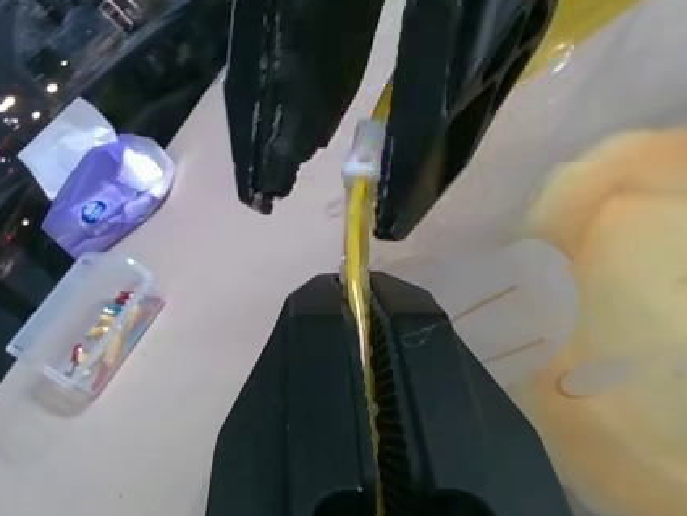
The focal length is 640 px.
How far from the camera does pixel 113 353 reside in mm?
425

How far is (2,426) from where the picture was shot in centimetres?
47.6

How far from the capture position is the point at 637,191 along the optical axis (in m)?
0.168

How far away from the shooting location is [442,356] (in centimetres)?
7.3

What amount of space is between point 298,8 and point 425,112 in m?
0.035

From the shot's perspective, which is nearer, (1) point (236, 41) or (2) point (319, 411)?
(2) point (319, 411)

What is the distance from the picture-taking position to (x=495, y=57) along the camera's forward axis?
0.091 meters

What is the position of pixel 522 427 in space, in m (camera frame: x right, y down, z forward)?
(0.018, 0.018, 0.068)

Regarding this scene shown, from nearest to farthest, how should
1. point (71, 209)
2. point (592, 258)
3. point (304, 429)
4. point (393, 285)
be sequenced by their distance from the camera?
point (304, 429) < point (393, 285) < point (592, 258) < point (71, 209)

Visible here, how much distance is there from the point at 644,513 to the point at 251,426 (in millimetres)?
98

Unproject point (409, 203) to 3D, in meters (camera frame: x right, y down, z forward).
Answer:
(0.009, -0.008, 0.092)

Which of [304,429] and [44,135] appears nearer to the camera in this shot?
[304,429]

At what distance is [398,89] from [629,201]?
4.02 inches

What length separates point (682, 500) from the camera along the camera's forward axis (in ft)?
0.415

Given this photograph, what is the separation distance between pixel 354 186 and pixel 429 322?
0.99 inches

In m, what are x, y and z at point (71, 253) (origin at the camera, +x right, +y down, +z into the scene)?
(-0.262, -0.004, 0.593)

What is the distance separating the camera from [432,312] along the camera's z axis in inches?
3.14

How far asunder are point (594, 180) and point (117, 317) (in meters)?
0.361

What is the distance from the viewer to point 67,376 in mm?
438

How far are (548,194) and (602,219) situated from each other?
16 mm

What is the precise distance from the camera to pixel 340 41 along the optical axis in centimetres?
11.6

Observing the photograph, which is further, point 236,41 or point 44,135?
point 44,135

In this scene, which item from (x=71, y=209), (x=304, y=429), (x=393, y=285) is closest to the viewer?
(x=304, y=429)
